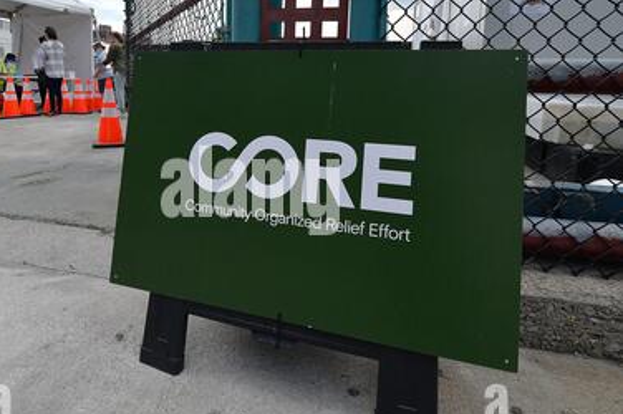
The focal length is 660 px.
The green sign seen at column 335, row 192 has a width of 0.73 m.
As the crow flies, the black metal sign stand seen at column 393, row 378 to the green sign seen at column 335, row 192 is 0.50 m.
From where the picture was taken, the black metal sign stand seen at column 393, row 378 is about 1.68 m away.
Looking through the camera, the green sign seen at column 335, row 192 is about 1.71 m away.
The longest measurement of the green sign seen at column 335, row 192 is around 1.05 m.
